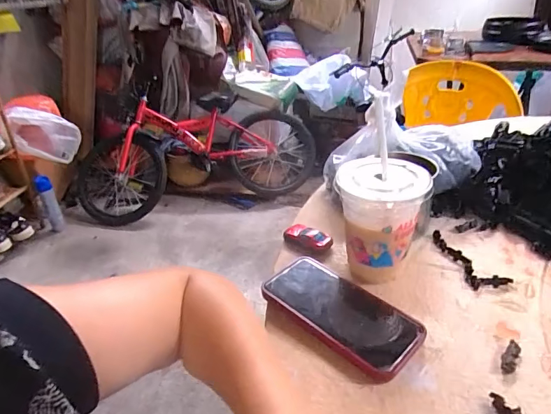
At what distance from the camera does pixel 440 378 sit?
0.344 metres

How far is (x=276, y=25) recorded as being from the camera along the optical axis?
226.9 cm

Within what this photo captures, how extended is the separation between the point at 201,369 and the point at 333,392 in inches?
4.45

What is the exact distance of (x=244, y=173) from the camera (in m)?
2.062

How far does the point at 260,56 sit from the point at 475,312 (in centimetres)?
201.8

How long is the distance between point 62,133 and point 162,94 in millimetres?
505

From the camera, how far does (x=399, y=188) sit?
1.282 feet

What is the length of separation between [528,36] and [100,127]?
6.886 feet

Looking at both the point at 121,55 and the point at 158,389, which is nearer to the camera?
the point at 158,389

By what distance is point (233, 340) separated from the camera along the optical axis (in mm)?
306

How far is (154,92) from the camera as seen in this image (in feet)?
6.665

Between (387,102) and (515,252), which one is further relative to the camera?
(387,102)

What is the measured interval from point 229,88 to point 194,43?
268 millimetres

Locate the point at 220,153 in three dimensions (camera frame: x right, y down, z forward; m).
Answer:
(-0.282, -0.275, 2.051)

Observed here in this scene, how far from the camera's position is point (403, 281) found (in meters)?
0.447

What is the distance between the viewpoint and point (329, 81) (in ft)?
6.970

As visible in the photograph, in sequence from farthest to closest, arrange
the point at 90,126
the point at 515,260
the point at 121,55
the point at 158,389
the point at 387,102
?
the point at 90,126
the point at 121,55
the point at 158,389
the point at 387,102
the point at 515,260

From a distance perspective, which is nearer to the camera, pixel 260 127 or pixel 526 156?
pixel 526 156

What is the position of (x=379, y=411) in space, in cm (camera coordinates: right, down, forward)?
(8.4, 16.6, 32.4)

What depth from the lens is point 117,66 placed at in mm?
2019

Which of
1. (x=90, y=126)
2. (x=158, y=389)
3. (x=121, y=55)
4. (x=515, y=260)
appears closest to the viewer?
(x=515, y=260)

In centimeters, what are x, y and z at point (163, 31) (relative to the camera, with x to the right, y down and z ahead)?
(-55.4, -87.0, 198.2)

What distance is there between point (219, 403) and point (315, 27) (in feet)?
6.888
